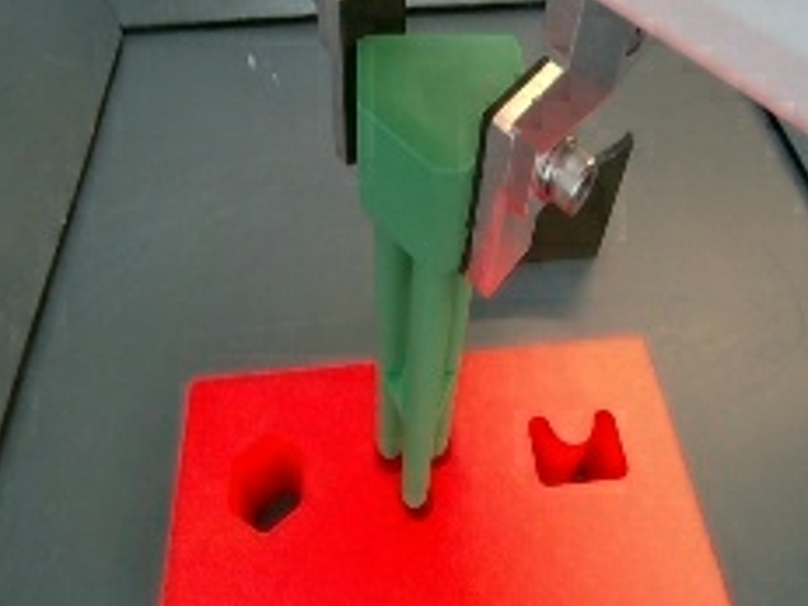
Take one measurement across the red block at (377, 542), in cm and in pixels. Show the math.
Physical size ≈ 22.5 cm
Opposite edges: (173, 542), (708, 542)
Apparent size = 708 - 173 = 535 px
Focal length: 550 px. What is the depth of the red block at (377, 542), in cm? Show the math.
Distance = focal length × physical size / apparent size = 550 × 22.5 / 535 = 23.1 cm
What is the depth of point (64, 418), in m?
0.313
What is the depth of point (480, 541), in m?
0.230
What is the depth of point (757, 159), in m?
0.410
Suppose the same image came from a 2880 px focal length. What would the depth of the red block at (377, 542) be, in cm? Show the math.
Distance = focal length × physical size / apparent size = 2880 × 22.5 / 535 = 121.1 cm
